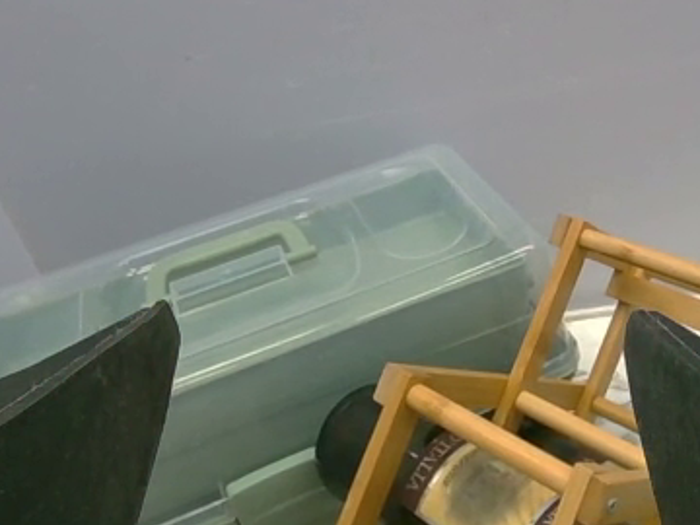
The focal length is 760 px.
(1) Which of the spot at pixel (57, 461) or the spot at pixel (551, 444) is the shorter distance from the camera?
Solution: the spot at pixel (57, 461)
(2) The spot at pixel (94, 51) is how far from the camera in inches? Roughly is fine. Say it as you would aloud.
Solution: twenty-five inches
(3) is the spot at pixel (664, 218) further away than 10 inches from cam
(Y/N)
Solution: Y
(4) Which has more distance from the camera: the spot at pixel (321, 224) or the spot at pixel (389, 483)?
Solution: the spot at pixel (321, 224)
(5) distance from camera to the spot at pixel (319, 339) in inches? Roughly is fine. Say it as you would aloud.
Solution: nineteen inches
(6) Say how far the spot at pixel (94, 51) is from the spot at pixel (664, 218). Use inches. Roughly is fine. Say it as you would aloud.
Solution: twenty inches
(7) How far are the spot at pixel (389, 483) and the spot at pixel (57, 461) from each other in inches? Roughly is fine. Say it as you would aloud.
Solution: twelve inches
